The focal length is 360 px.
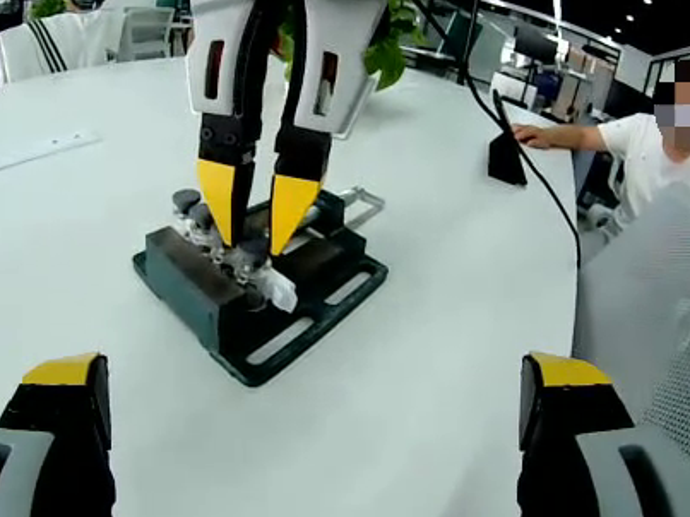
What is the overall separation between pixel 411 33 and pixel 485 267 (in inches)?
21.47

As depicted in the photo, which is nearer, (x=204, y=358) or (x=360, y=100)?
(x=360, y=100)

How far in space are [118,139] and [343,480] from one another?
49.7 cm

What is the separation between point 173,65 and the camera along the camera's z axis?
920mm

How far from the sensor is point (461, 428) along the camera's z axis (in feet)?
0.652

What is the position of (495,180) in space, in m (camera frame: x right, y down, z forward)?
(0.260, -0.125, 0.574)

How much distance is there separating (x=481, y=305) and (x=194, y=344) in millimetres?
230

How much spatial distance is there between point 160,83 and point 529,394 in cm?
91.4

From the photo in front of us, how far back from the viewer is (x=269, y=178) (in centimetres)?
41.1

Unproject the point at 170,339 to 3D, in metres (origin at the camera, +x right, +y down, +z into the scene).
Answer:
(-0.107, 0.054, 0.206)

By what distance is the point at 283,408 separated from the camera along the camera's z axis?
7.50 inches

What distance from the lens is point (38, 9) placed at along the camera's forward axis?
5.562 ft

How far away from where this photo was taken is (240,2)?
0.122m

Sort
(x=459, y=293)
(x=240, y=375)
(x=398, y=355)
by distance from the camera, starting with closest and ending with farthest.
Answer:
(x=240, y=375)
(x=398, y=355)
(x=459, y=293)

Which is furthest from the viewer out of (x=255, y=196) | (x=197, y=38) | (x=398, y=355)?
(x=255, y=196)

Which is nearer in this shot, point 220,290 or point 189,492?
point 189,492

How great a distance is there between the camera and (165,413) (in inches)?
6.56

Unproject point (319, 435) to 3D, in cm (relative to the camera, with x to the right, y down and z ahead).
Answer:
(-1.2, 9.7, 18.1)

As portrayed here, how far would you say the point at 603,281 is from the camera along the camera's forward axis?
1.077ft

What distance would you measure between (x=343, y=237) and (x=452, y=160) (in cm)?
40.7

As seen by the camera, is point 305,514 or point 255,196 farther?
point 255,196

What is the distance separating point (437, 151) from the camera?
63.5cm

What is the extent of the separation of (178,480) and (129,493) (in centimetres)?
2.7
